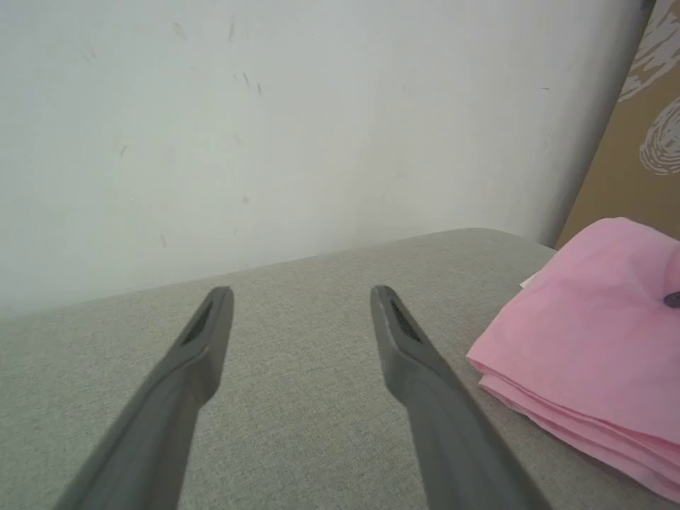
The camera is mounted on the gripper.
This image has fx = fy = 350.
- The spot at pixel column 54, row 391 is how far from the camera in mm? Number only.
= 211
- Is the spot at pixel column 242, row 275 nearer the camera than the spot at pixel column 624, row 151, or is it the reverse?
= spot at pixel column 242, row 275
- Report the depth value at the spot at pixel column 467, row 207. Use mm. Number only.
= 804
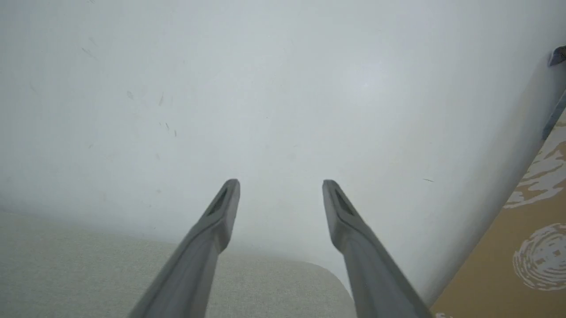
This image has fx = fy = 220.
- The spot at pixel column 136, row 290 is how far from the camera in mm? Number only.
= 317
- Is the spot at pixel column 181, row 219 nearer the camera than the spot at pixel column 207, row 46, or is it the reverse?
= spot at pixel column 207, row 46
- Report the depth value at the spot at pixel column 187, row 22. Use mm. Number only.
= 416
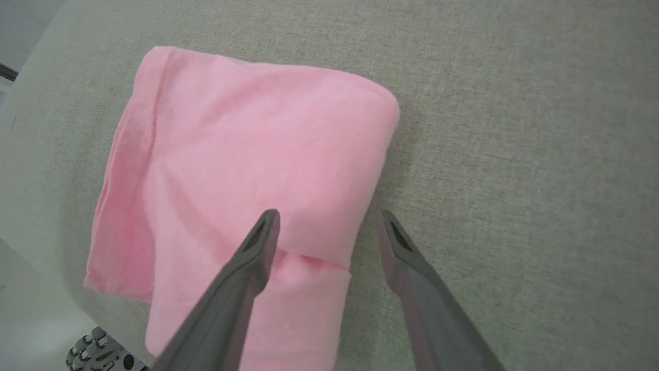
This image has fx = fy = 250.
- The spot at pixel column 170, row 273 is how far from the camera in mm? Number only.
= 157
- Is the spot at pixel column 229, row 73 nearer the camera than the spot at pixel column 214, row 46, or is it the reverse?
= spot at pixel column 229, row 73
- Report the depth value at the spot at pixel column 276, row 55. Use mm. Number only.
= 197
